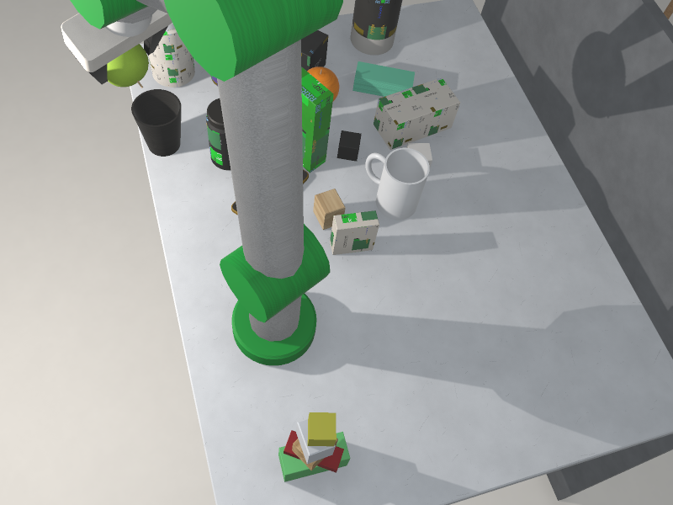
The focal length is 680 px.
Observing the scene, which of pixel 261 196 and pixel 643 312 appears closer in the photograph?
pixel 261 196

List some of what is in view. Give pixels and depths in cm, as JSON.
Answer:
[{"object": "block", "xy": [327, 207], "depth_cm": 109.8}, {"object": "box", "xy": [353, 232], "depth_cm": 106.0}]

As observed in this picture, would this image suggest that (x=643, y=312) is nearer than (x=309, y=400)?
No

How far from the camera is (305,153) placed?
115.7 centimetres

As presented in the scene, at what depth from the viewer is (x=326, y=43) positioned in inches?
49.89

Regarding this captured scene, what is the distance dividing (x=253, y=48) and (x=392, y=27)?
34.06 inches

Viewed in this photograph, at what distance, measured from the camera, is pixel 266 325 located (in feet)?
3.104

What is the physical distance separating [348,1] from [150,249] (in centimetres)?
122.7

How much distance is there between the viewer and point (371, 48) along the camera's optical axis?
1.329 meters

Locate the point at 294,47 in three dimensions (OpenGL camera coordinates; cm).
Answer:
(-3.5, 16.7, -55.0)

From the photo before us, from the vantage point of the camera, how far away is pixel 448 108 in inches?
47.42

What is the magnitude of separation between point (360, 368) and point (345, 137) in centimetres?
41.3

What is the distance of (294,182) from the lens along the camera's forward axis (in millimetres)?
689

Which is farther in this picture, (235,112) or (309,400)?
(309,400)

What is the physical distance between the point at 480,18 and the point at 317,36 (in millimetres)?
393

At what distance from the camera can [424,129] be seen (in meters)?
1.225

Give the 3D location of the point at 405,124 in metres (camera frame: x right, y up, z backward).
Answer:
(0.120, 0.224, -1.180)

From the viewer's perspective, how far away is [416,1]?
253.0 cm
